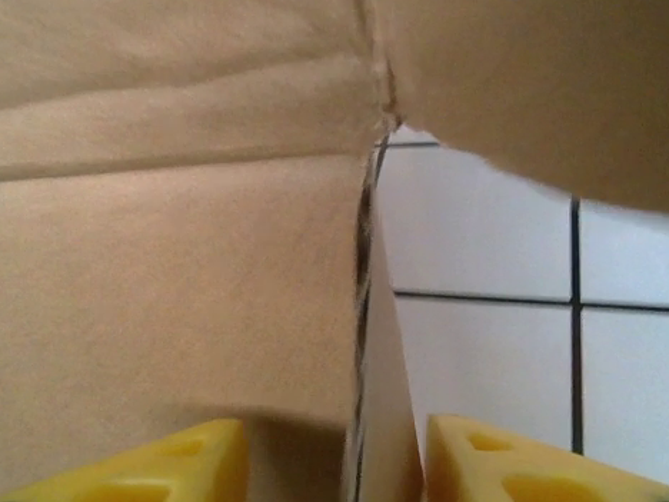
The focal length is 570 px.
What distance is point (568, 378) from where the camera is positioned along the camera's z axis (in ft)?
0.696

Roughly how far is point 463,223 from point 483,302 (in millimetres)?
46

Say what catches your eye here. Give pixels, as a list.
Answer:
- paper box (109, 261)

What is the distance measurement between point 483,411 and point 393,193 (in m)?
0.125

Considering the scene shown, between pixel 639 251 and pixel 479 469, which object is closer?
pixel 479 469

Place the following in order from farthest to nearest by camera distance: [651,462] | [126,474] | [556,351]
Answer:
1. [556,351]
2. [651,462]
3. [126,474]

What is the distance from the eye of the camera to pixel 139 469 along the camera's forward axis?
0.238 feet

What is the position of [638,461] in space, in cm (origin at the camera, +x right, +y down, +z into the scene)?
(10.0, 6.9, 18.9)

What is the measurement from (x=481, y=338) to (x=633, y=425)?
0.200 feet

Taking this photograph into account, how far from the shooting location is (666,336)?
21.2cm

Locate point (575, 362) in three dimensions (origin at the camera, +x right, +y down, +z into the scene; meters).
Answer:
(0.091, 0.042, 0.215)

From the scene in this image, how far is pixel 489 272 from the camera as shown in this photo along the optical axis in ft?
0.820

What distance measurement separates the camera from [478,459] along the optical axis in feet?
0.243

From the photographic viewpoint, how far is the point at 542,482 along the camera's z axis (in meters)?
0.071

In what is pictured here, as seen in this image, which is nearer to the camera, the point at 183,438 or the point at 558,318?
the point at 183,438

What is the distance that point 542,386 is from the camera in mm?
213

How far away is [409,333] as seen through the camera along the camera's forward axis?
0.791ft
